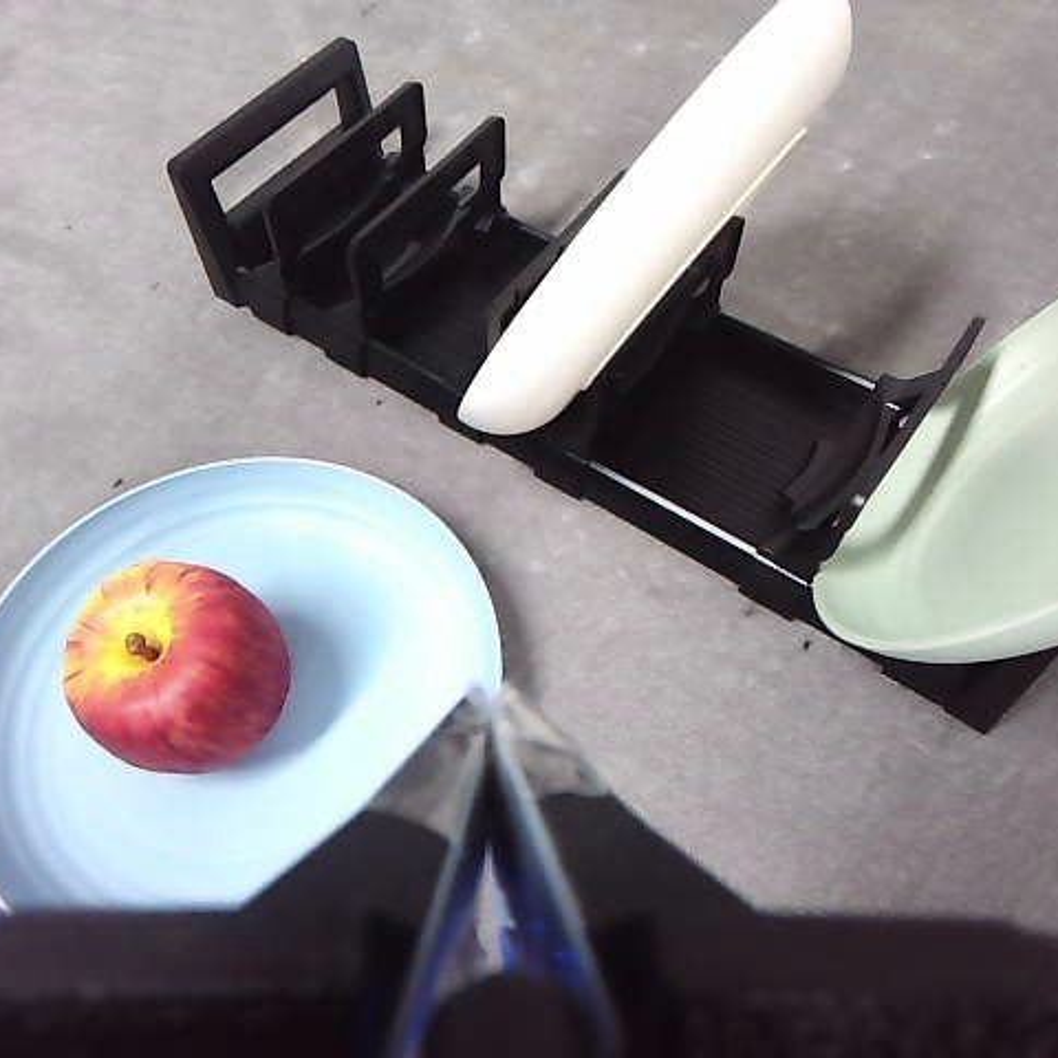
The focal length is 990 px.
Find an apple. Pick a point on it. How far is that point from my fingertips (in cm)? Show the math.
Where the fingertips would meet: pixel (490, 717), depth ≈ 13.4 cm
Apple: pixel (177, 664), depth ≈ 31.9 cm
Ahead = object depth − fingertip depth = 31.9 − 13.4 = 18.5 cm
Right of the fingertips ≈ -10.1 cm
Down from the fingertips ≈ 1.9 cm
Total distance = √(ahead² + right² + down²) = √(18.5² + (-10.1)² + 1.9²) = 21.2 cm
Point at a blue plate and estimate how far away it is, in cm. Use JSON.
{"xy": [364, 598], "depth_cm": 39.6}
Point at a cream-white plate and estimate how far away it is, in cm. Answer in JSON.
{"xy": [660, 223], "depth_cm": 27.7}
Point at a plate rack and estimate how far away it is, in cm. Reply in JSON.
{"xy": [433, 289], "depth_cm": 49.2}
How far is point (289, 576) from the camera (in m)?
0.405
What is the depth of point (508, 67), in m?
0.600
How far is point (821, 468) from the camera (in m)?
0.411
